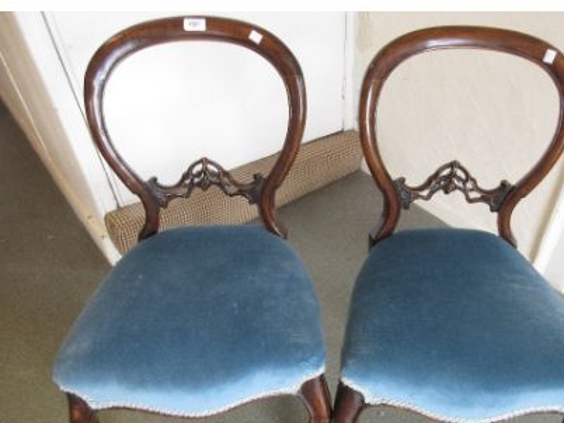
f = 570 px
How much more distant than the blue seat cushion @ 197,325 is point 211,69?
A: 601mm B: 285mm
A: 601mm
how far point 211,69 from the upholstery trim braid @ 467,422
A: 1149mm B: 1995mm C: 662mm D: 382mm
A: 1149mm
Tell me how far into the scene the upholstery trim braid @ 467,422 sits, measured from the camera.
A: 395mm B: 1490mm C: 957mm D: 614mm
C: 957mm
